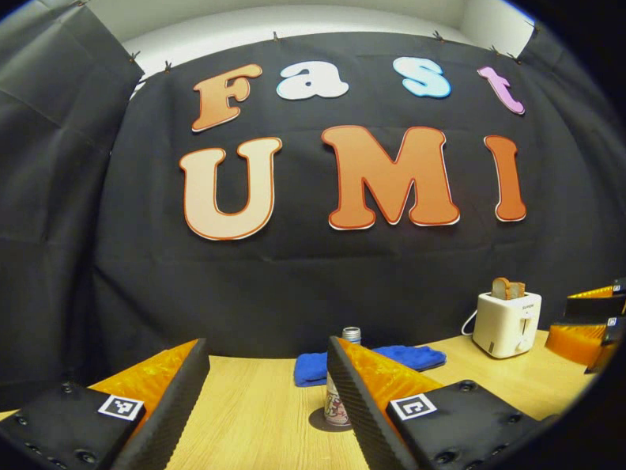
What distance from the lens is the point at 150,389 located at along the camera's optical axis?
0.07 m

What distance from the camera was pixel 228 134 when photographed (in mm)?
678

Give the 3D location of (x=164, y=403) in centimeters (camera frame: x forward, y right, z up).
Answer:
(6.5, -5.2, -7.6)

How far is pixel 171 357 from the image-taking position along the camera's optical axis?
0.345 feet

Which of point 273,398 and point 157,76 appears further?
point 157,76

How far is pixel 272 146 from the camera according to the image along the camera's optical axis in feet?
2.10

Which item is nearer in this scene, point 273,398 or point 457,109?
point 273,398

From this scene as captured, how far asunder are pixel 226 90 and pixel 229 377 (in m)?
1.01

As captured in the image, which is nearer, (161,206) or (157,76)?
(161,206)

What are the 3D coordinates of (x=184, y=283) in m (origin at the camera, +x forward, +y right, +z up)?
(0.570, -0.321, -0.143)

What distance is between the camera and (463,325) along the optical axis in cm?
61.2

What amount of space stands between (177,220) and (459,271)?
781 mm

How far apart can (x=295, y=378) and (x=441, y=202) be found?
0.58 metres

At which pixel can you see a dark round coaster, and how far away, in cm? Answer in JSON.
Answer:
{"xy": [318, 422], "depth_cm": 29.3}

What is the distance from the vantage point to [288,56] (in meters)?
0.76

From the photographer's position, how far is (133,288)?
55.9cm

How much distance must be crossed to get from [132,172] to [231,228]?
43.8 cm

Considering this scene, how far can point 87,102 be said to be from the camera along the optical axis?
0.51 meters
